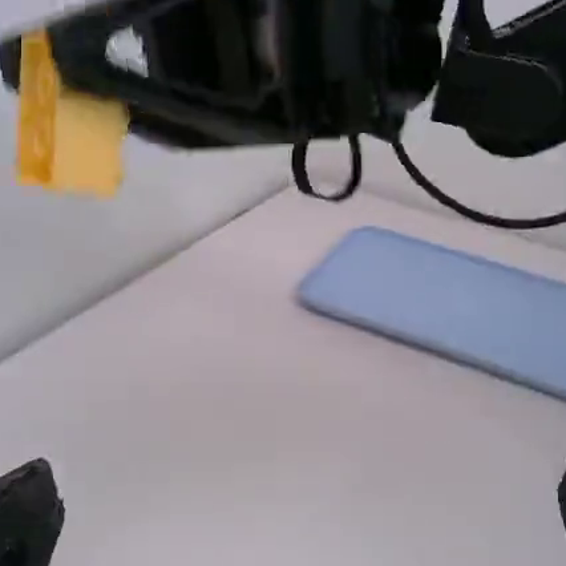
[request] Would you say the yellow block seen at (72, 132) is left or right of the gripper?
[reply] left
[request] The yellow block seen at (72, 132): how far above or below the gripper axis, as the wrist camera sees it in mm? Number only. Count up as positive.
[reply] +50
